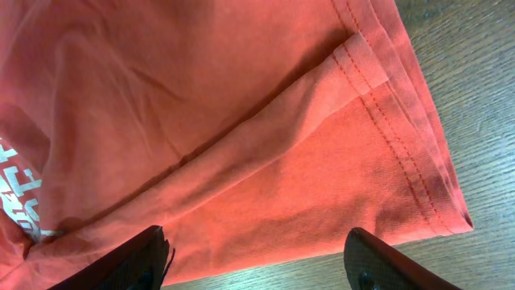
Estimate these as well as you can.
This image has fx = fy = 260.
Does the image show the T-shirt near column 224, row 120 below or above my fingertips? Above
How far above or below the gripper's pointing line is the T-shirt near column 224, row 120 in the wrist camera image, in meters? Up: 0.014 meters
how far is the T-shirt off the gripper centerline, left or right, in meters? Left: 0.021 meters
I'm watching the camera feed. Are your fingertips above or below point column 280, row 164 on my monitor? Below
